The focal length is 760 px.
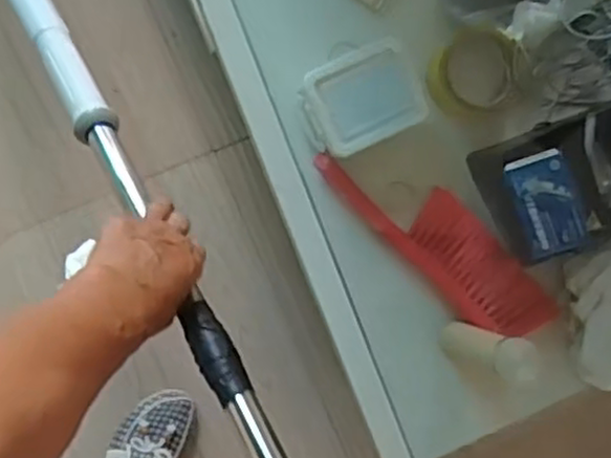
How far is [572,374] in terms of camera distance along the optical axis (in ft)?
2.97

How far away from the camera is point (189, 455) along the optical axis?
1.12m

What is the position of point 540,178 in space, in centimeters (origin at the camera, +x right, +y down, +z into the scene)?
(24.9, -5.3, 80.8)

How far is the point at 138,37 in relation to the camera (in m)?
1.12

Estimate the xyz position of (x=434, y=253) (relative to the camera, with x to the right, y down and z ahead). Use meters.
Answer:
(0.148, 0.028, 0.874)

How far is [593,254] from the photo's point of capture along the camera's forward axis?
0.88m

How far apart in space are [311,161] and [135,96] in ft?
1.26

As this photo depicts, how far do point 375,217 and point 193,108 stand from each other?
0.39 m

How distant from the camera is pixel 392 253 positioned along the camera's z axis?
0.86 metres

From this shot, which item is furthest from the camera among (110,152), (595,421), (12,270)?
(595,421)

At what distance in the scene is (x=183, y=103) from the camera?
44.10 inches

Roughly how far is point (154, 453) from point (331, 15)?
63.1 centimetres

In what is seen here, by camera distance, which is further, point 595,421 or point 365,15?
point 595,421

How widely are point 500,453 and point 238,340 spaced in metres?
0.44

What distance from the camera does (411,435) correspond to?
840 millimetres

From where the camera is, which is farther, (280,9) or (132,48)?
(132,48)

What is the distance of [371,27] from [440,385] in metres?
0.42

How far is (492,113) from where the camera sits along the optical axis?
0.90 m

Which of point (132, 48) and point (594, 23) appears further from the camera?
point (132, 48)

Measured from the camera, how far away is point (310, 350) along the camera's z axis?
114.4 cm

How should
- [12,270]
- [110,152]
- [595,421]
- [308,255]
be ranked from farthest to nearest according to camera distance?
[595,421] → [12,270] → [308,255] → [110,152]

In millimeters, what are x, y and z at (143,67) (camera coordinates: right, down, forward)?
(-238, -236, 1119)

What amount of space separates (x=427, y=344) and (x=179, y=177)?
0.47 m
